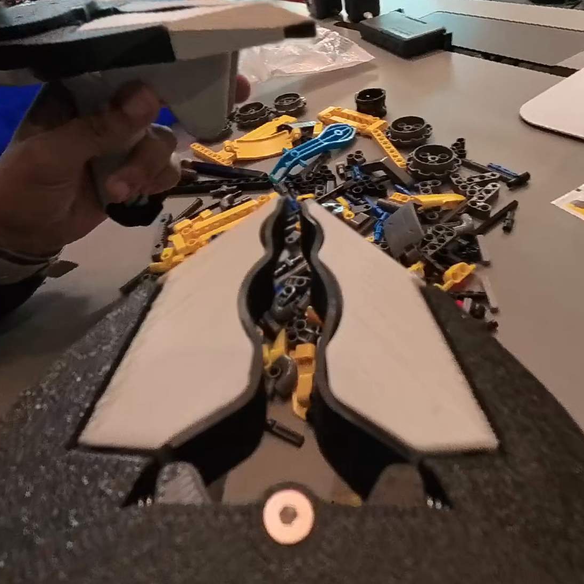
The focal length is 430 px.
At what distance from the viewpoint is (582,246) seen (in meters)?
0.246

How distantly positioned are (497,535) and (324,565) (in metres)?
0.021

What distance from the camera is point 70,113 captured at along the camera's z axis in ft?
0.678

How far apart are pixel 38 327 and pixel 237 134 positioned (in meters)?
0.261

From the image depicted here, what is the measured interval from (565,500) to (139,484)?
0.190 feet

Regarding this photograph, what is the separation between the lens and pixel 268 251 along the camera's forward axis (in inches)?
4.17

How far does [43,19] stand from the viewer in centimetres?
17.2

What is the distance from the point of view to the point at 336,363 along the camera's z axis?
0.260 ft

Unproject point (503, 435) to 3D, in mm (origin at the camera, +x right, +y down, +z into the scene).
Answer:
(32, 21, 68)

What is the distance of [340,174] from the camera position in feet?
1.121

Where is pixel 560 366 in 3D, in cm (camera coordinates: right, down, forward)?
(12.5, 3.3, 20.3)

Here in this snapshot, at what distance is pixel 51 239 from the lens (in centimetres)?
25.9

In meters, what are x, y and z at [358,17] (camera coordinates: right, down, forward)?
(0.104, -0.430, 0.619)

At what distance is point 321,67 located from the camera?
1.593 ft

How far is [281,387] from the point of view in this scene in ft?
0.708
